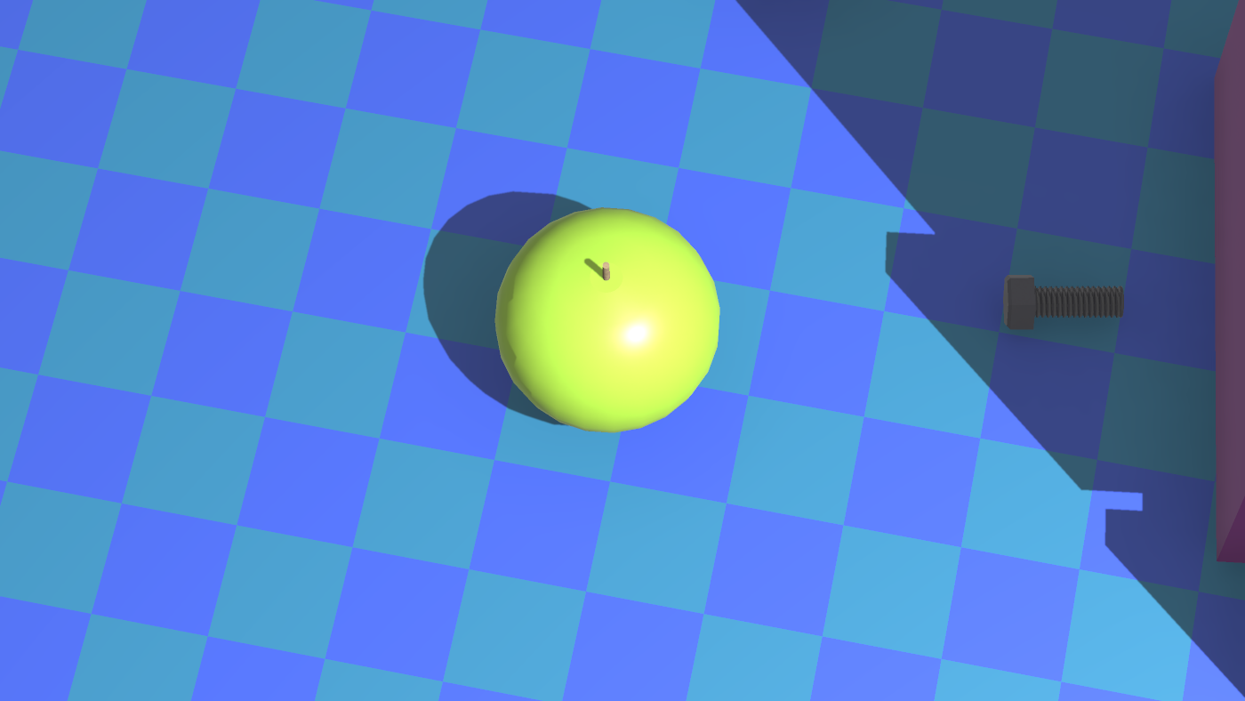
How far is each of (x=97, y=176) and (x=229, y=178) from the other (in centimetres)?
4.9

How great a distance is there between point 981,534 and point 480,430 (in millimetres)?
183

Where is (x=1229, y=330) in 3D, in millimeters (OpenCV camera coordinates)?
(214, -7, 1251)

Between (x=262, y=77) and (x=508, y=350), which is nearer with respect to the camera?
(x=508, y=350)

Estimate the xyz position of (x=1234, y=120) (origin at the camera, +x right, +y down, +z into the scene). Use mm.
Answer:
(219, -82, 1266)

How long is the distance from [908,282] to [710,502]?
0.11 m

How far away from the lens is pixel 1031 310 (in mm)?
1273

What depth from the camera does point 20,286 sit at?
51.11 inches

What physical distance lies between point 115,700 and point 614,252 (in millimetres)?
234

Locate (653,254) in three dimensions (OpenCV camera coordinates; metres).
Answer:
(0.011, -0.033, 1.225)

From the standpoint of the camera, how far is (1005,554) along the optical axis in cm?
125.4

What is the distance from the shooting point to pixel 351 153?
131.8 centimetres

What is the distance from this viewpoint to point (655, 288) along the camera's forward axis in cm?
121.8

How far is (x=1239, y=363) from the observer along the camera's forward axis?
1222mm

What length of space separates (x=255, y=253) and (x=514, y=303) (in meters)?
0.12

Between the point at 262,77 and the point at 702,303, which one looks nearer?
the point at 702,303

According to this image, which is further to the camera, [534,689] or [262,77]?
[262,77]

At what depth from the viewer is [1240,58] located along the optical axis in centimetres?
126.0

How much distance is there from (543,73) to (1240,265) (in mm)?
274

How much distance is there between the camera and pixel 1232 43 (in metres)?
1.28

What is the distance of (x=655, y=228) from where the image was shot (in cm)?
123.6
